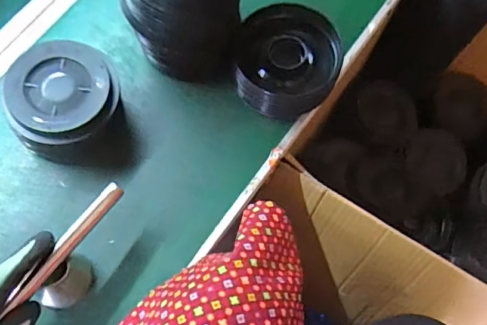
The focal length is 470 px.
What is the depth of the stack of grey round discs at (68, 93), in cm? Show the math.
Edges: (62, 39), (62, 161)
Physical size: about 13.7 cm
Size in the image = 161 - 39 = 122 px
Distance = focal length * physical size / size in the image = 470 * 13.7 / 122 = 52.8 cm
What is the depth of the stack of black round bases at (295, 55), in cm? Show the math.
Edges: (289, 2), (289, 121)
Physical size: about 14.0 cm
Size in the image = 121 - 2 = 119 px
Distance = focal length * physical size / size in the image = 470 * 14.0 / 119 = 55.3 cm
